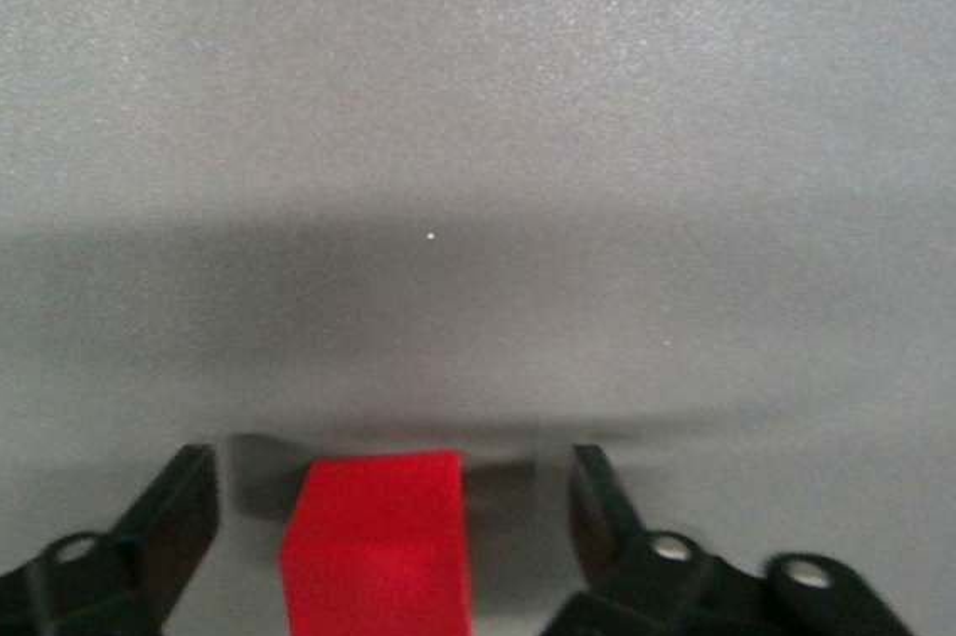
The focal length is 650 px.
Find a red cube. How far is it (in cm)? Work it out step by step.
Pixel: (376, 544)
Opposite edges: (279, 555), (466, 546)
Size in pixels = sqrt((466 - 279)^2 + (555 - 546)^2) = 187 px
True size ≈ 3.5 cm
Distance from the camera = focal length * true size / size in pixels = 650 * 3.5 / 187 = 12.2 cm
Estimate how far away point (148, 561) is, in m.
0.12
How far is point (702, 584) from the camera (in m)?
0.10
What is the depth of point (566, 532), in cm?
15.4
